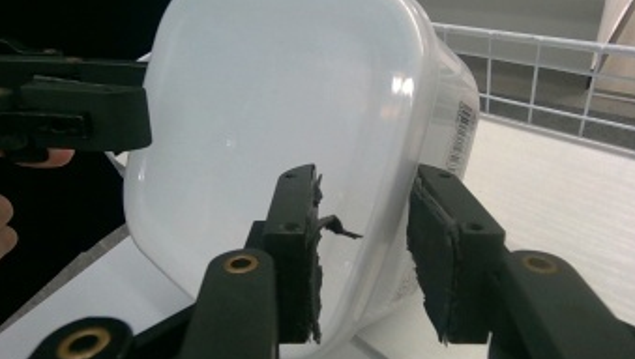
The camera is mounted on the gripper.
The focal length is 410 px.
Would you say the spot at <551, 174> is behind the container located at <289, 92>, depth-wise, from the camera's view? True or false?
true
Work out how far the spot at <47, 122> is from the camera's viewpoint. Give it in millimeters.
145 mm
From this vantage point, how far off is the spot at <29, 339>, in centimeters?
45.9 cm
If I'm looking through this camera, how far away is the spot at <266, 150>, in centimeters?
14.3 cm
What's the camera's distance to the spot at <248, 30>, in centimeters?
14.7 cm
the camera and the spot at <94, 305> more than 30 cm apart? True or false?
true
